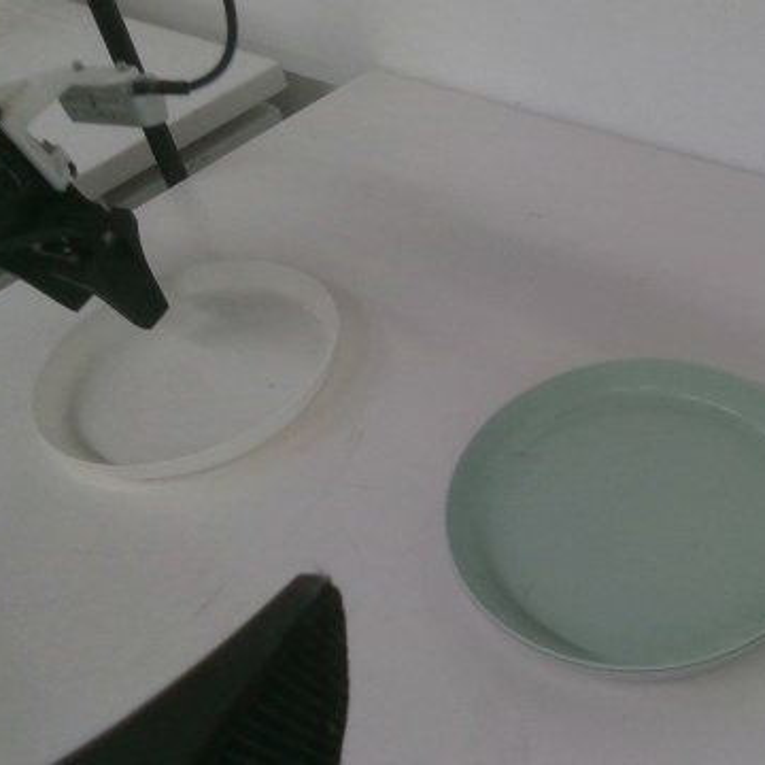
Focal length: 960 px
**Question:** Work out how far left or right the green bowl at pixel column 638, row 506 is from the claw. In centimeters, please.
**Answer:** 5.0 right

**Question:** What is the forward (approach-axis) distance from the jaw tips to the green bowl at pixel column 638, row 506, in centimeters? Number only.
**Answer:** 32.7

